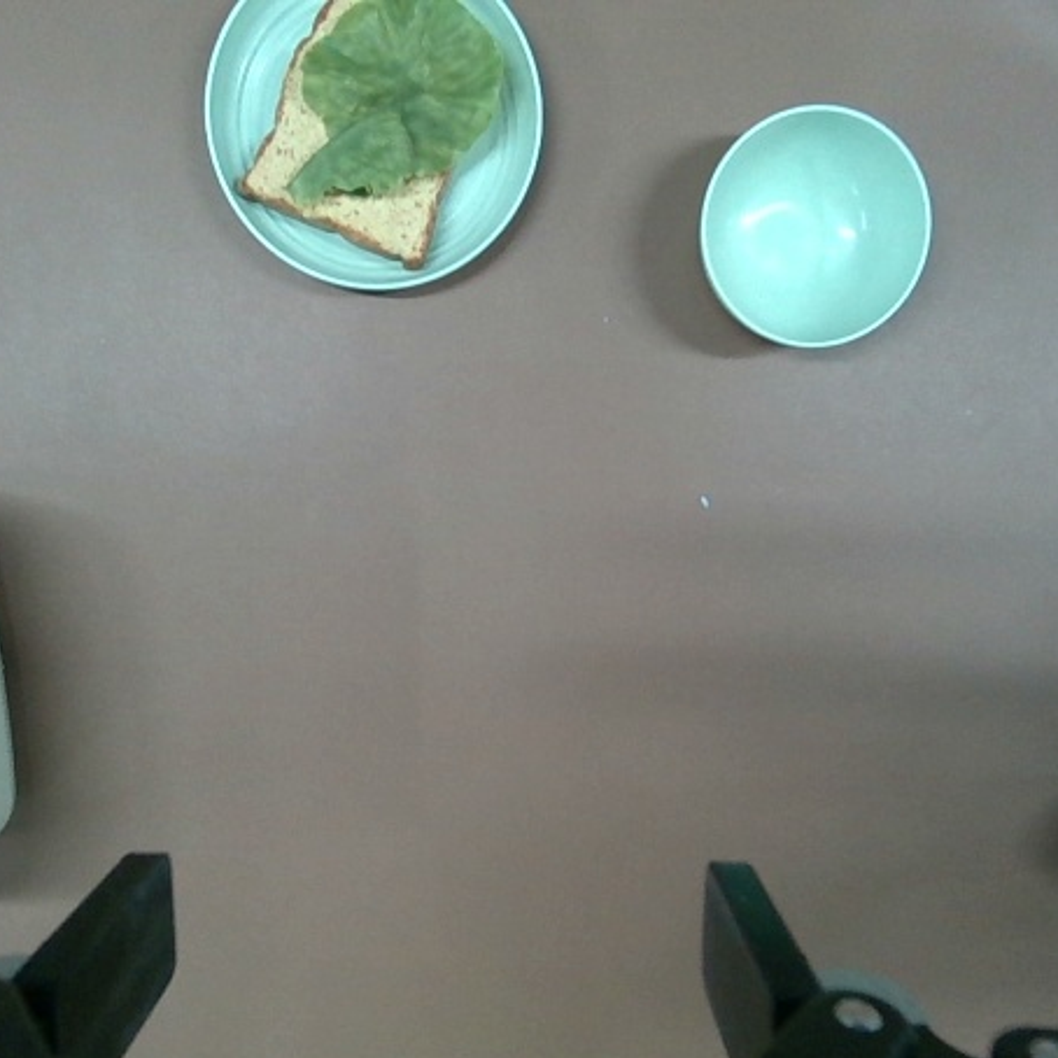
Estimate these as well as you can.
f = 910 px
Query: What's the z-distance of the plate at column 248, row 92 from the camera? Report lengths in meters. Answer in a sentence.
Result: Along the camera's viewing axis, the plate at column 248, row 92 is 0.533 meters out.
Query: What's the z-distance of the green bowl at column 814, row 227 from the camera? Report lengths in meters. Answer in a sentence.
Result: Along the camera's viewing axis, the green bowl at column 814, row 227 is 0.557 meters out.
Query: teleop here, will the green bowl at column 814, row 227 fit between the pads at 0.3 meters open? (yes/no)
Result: yes
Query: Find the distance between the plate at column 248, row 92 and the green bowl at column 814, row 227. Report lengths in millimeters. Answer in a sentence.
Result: A straight line from the plate at column 248, row 92 to the green bowl at column 814, row 227 would be 353 millimeters long.
